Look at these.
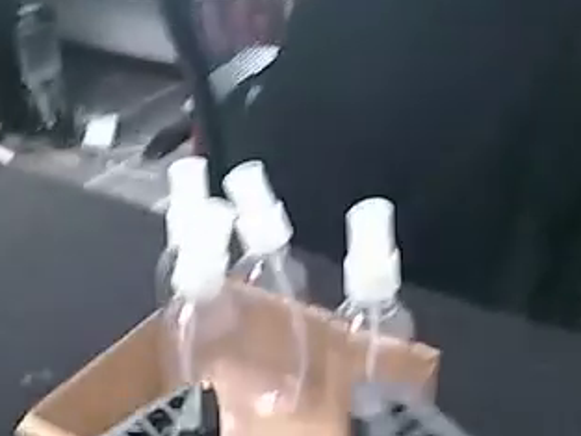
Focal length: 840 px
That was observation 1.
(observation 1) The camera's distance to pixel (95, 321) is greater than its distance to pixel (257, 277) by 8.3 centimeters.
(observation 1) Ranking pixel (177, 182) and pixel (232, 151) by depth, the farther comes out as pixel (232, 151).
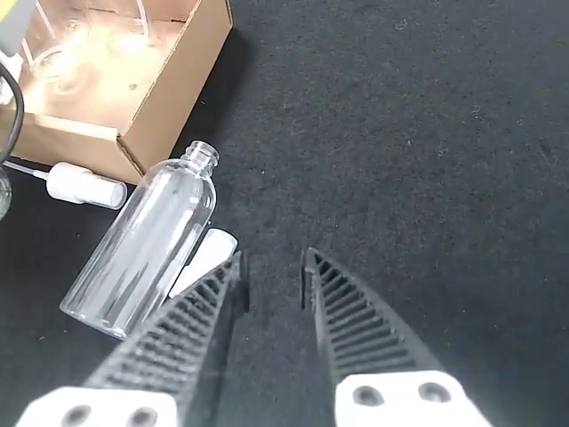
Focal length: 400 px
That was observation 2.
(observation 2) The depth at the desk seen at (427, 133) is 23.3 centimeters.
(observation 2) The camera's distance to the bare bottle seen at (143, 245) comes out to 18.8 centimeters.
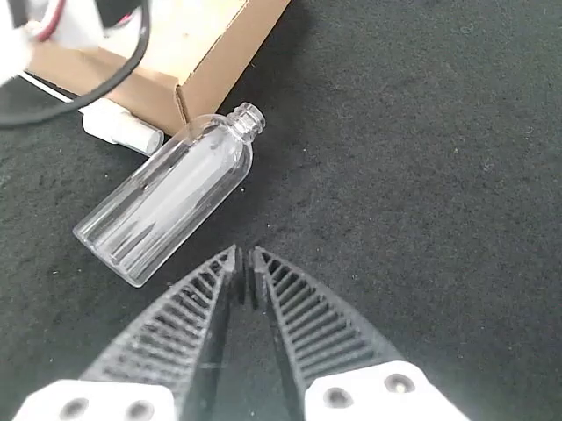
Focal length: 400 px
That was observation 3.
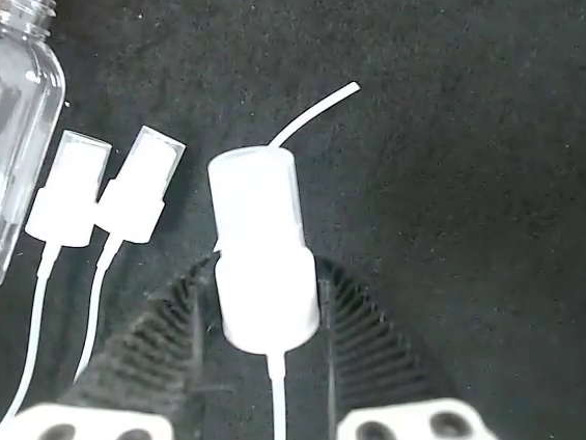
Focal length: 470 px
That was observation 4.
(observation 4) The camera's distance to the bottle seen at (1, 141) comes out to 15.7 centimeters.
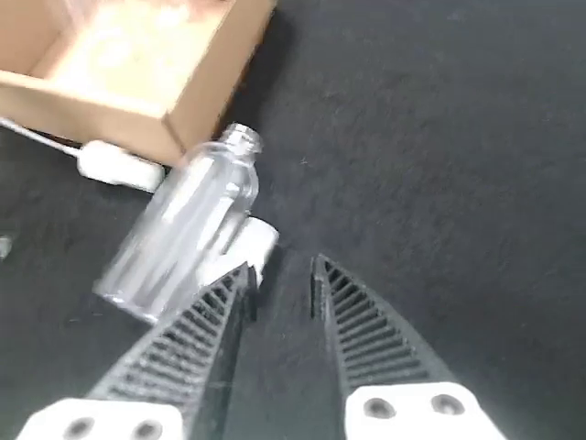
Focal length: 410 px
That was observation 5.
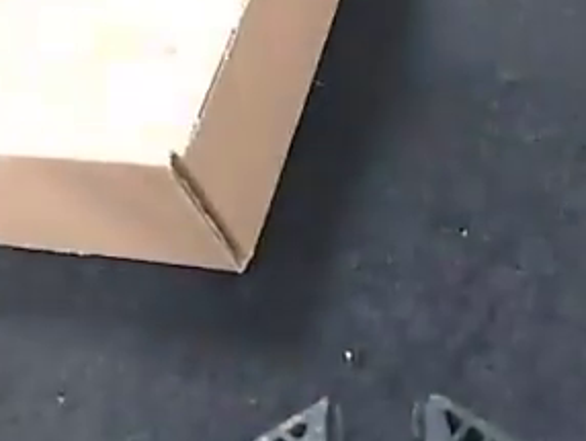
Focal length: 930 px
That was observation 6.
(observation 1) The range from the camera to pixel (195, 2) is 77.2 centimeters.
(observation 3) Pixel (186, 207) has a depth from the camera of 18.2 centimeters.
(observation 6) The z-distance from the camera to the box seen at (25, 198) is 23.8 centimeters.
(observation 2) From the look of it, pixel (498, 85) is 24.3 centimeters from the camera.
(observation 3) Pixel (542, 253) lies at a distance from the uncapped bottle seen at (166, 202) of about 18.5 centimeters.
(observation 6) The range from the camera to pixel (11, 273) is 27.0 centimeters.
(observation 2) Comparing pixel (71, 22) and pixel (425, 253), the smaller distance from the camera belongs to pixel (425, 253).
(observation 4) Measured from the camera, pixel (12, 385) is 19.5 centimeters away.
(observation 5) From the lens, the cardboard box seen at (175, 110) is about 19.0 centimeters away.
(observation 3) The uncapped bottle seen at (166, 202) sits 17.8 centimeters from the camera.
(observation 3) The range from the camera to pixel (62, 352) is 18.1 centimeters.
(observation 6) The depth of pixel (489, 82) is 25.2 centimeters.
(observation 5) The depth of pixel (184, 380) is 8.7 centimeters.
